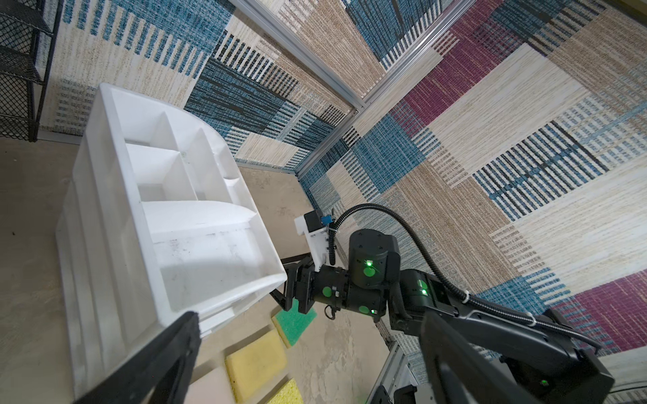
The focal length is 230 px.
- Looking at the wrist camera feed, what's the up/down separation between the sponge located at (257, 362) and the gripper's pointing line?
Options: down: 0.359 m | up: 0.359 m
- down: 0.359 m
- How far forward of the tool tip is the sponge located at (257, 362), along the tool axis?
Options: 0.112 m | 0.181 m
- 0.181 m
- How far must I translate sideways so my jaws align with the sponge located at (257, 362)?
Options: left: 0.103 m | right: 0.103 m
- left: 0.103 m
